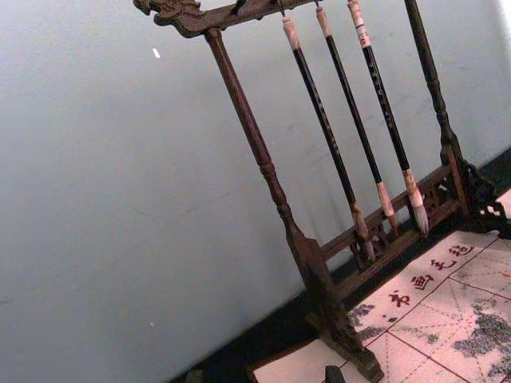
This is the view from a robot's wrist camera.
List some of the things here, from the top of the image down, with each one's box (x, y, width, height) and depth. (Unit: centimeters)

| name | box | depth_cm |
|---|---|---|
| calligraphy brush | [347, 0, 82, 235] | 31.2 |
| wooden brush rack | [133, 0, 378, 382] | 34.0 |
| white calligraphy felt mat | [253, 231, 258, 152] | 25.6 |

